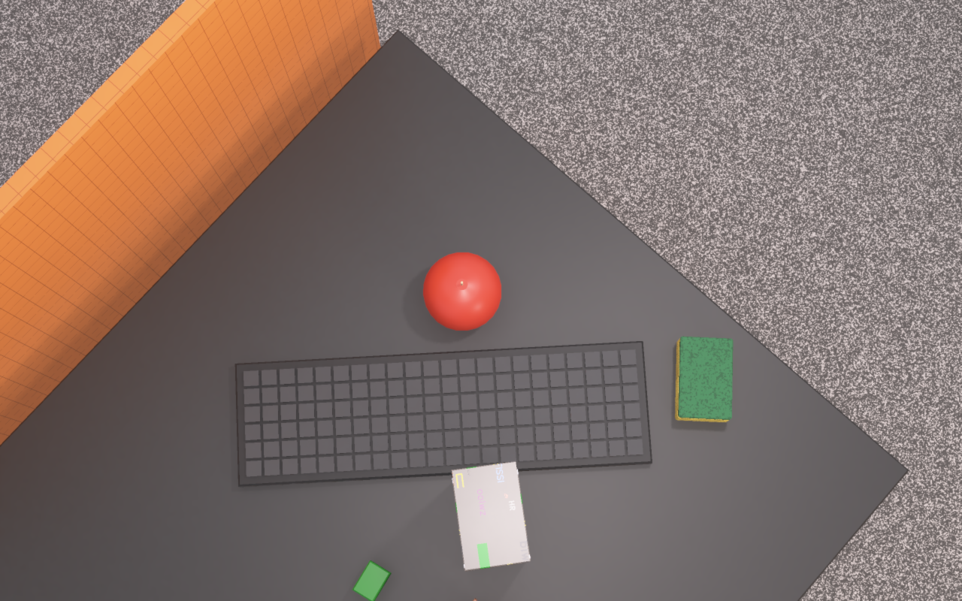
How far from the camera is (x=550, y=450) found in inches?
61.61

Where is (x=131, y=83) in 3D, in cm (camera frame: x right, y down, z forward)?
(-31.2, -19.4, 133.7)

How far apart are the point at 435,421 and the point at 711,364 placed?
29.5 centimetres

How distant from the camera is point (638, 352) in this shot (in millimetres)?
1587

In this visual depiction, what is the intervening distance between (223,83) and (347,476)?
425mm

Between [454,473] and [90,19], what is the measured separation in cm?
132.6

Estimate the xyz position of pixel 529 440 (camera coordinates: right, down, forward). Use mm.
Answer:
(51, 147, 1567)

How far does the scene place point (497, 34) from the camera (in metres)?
2.412

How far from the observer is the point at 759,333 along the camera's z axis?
2.325 m

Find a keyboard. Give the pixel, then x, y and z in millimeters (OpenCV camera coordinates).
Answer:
(441,413), at (-42, 119, 1575)

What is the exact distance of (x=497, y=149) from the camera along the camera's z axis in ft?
5.385

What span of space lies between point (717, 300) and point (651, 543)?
0.832 meters

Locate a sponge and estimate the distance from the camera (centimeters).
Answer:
(703, 379), 156.4 centimeters

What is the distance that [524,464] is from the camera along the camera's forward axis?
1565 millimetres

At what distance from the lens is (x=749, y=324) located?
2.327 m

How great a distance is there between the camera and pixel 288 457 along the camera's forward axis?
1566 mm
